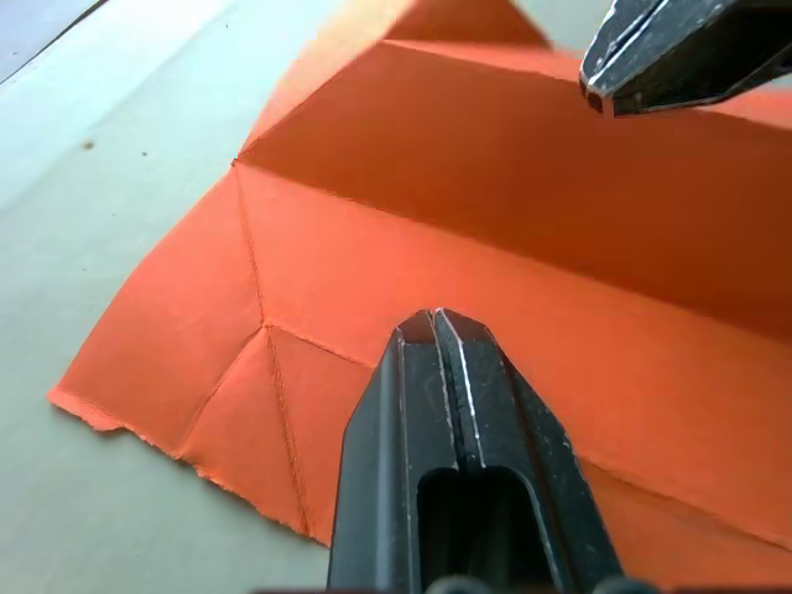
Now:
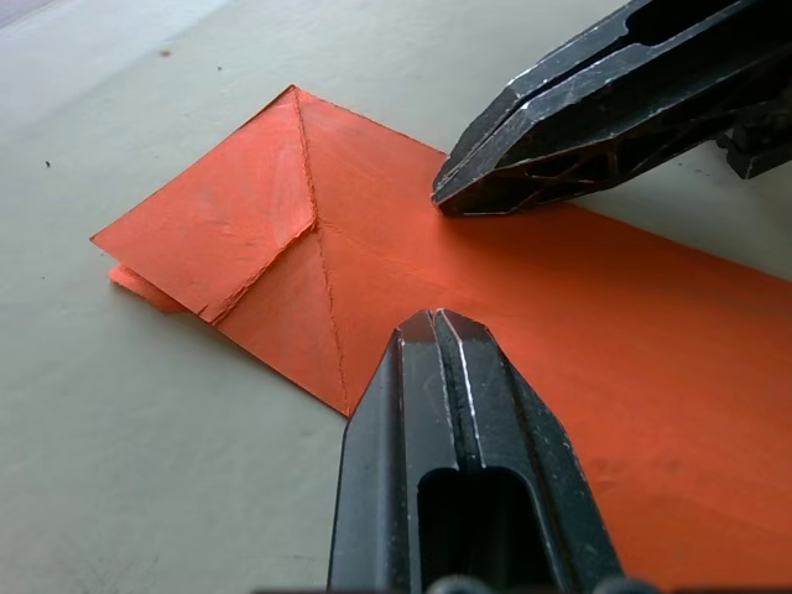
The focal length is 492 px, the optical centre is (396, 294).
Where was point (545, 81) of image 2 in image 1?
moved
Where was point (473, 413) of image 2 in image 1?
on the gripper
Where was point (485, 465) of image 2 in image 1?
on the gripper
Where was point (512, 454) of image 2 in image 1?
on the gripper
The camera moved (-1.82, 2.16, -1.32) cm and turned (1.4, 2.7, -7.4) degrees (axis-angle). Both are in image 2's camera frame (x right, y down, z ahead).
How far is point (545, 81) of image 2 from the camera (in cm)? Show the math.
Match in image 1: it moved, so can't triangulate
Depth by eye ≈ 9.8 cm
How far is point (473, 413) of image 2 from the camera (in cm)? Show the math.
Match in image 1: it moves with the camera, so can't triangulate
Depth by eye ≈ 6.4 cm
